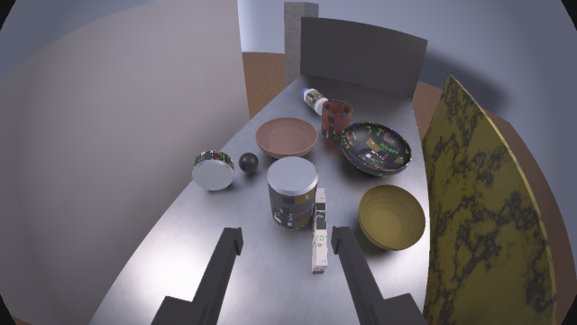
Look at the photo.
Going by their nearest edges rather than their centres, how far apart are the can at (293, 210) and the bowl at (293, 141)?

~0.07 m

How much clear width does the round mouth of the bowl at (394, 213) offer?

~0.13 m

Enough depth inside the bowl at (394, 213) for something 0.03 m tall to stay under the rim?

yes

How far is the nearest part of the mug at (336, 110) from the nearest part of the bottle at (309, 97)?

~0.02 m

